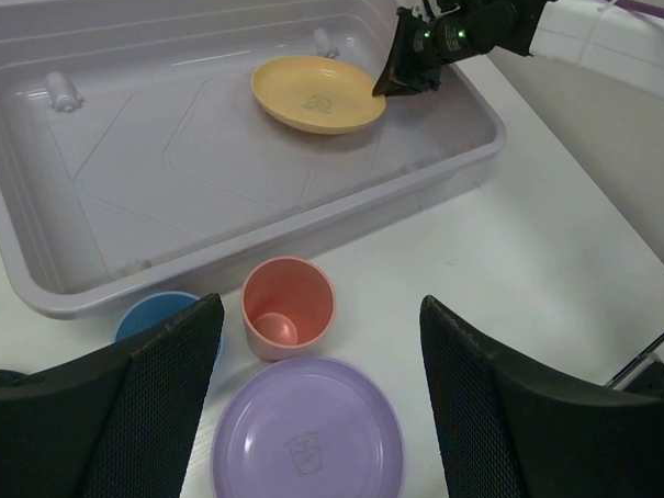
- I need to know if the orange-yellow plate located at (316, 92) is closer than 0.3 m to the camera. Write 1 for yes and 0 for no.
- 0
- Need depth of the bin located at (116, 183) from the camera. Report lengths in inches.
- ~20.8 in.
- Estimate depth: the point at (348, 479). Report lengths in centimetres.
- ~44.6 cm.
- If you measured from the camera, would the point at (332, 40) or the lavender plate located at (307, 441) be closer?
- The lavender plate located at (307, 441).
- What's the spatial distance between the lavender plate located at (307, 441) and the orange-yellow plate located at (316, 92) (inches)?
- ~19.5 in.
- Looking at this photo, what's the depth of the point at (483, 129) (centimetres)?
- ~60.3 cm.
